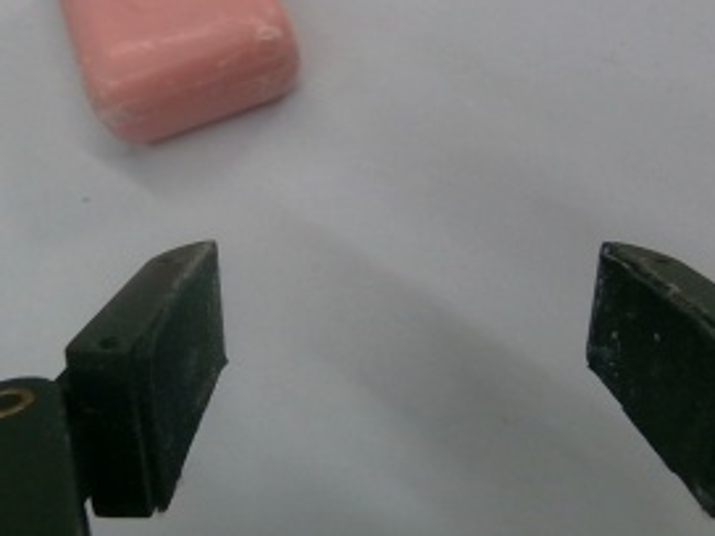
Prompt: Distance of the soap located at (166, 24) from camera < 2 in? True or false?
Response: False

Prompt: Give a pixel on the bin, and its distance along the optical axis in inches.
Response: Not in view

Prompt: I want to know how far the point at (348, 193) is from the camera. (Unit: inches)
Response: 5.8 in

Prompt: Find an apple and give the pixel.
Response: No apple in view

